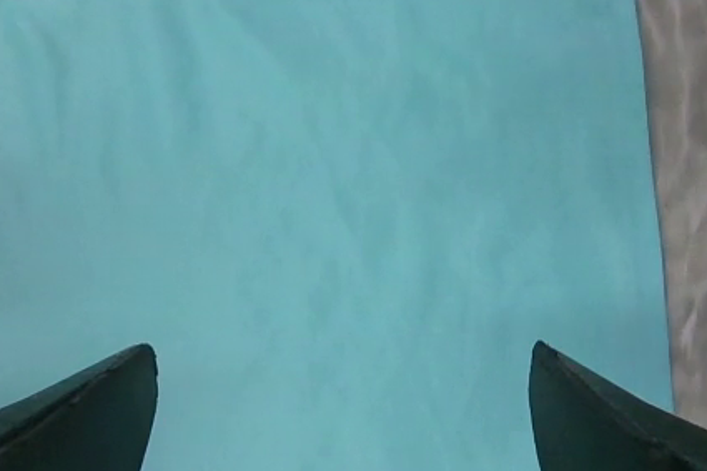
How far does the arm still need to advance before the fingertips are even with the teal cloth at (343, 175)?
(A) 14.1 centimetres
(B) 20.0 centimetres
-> (B) 20.0 centimetres
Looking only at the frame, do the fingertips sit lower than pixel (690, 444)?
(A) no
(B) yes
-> (A) no
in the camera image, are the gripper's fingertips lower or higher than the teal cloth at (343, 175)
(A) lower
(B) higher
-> (A) lower
